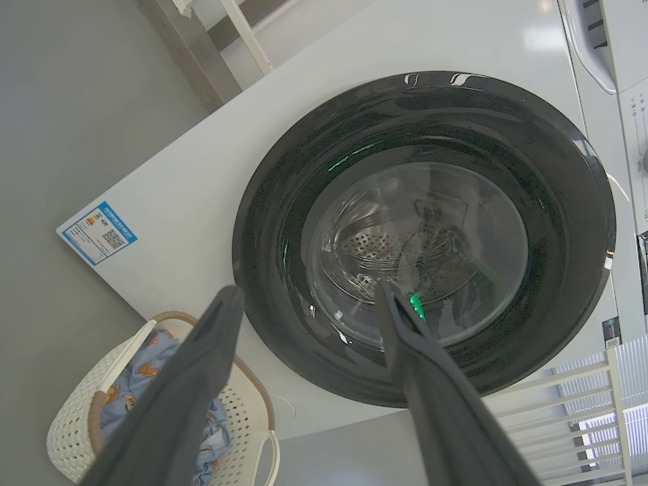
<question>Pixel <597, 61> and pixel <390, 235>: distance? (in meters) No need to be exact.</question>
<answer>I'd say 0.31 m.</answer>
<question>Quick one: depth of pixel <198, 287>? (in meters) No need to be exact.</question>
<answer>I'd say 0.53 m.</answer>
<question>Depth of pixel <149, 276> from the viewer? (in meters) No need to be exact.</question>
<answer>Looks like 0.52 m.</answer>
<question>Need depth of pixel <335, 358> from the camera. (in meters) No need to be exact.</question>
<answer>It's about 0.53 m away.</answer>
